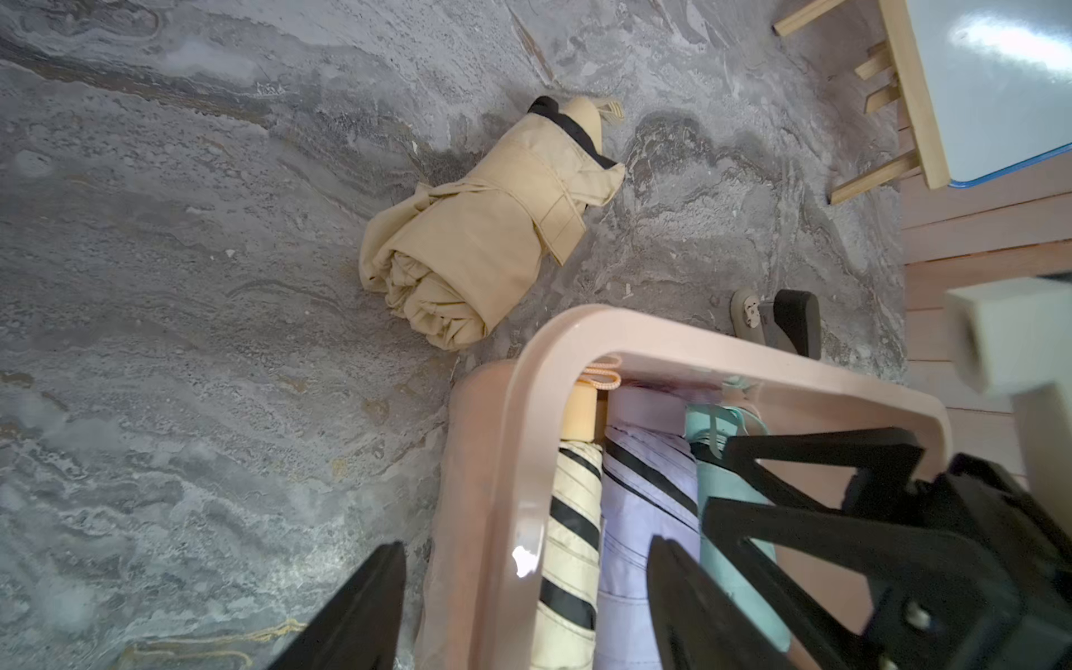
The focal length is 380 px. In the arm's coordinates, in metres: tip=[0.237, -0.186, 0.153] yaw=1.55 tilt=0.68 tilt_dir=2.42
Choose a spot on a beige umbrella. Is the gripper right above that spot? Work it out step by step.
Beige umbrella: at (452, 249)
Where the gripper would land: (527, 555)
Offset right in the picture ≈ 0.005 m (measured in the arm's xy plane; from this camera angle, the point appears left of the landing spot)
Offset up in the picture ≈ 0.093 m
Picture right, in the arm's axes = (cos(yaw), sin(yaw)) = (cos(1.55), sin(1.55)) = (0.021, 1.000)
Picture up, in the arm's axes = (-sin(yaw), cos(yaw)) = (-1.000, 0.021)
Move = offset right × picture right + offset up × picture up = 0.005 × (0.021, 1.000) + 0.093 × (-1.000, 0.021) = (-0.093, 0.007) m
New position = tip + move = (0.237, -0.186) + (-0.093, 0.007) = (0.144, -0.179) m
Distance to move = √((-0.093)² + 0.007²) = 0.093 m
Lined up (within 0.02 m)? 0.093 ≥ 0.02, so no
